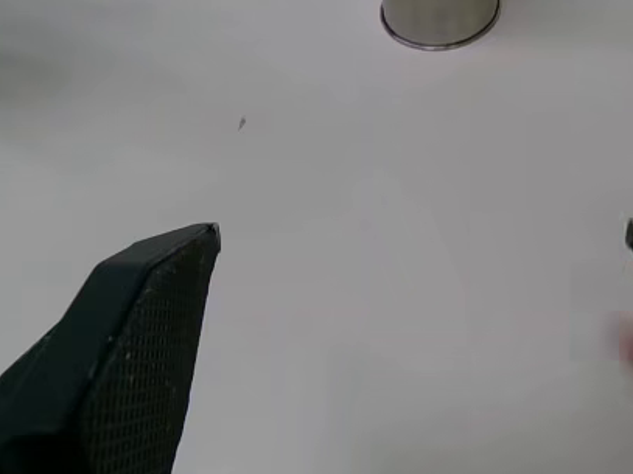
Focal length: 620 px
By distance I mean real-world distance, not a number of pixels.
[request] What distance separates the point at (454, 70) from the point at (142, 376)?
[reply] ~0.238 m
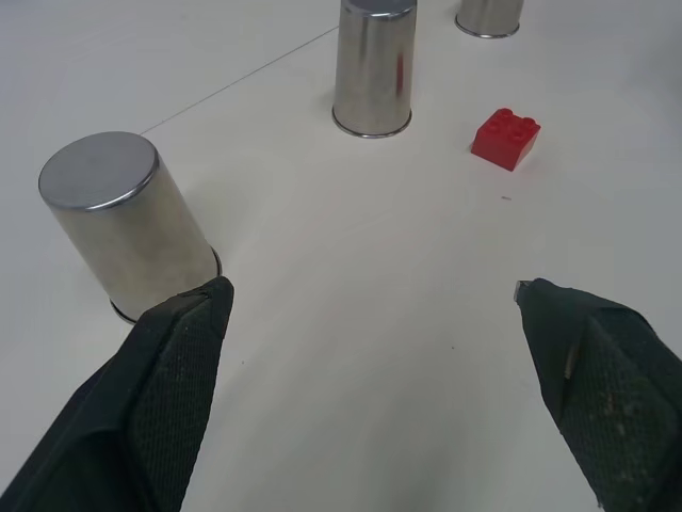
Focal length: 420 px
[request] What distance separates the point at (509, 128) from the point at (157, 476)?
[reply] ~0.274 m
